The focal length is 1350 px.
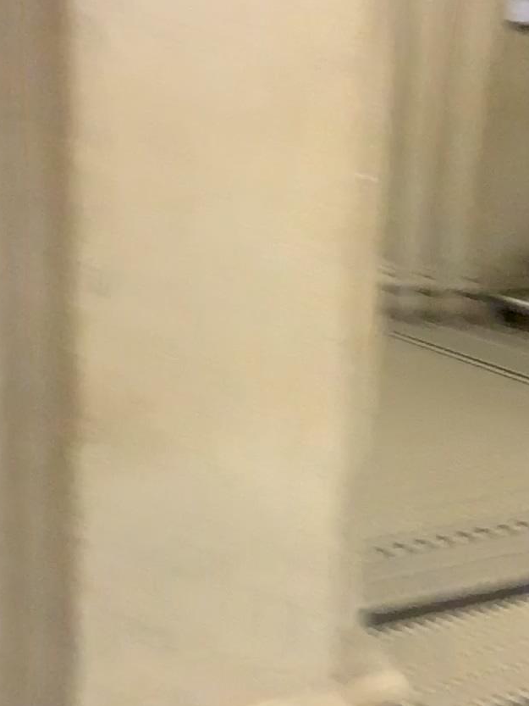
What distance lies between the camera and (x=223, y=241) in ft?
7.27

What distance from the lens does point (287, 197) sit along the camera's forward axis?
2.25 meters

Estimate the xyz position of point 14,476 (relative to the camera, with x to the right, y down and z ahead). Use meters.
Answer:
(-0.44, 0.21, 2.35)

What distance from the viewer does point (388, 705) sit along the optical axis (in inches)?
108

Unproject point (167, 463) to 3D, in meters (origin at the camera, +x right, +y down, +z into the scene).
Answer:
(-0.16, 0.18, 2.25)

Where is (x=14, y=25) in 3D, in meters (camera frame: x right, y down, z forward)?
(-0.40, -0.52, 2.17)

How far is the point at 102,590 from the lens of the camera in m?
2.24

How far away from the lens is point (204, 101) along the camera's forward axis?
2.15 m

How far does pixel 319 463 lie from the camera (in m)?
2.39

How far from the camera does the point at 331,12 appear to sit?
7.29 feet

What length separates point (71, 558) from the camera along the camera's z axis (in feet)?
7.32

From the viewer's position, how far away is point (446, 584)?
3.78m
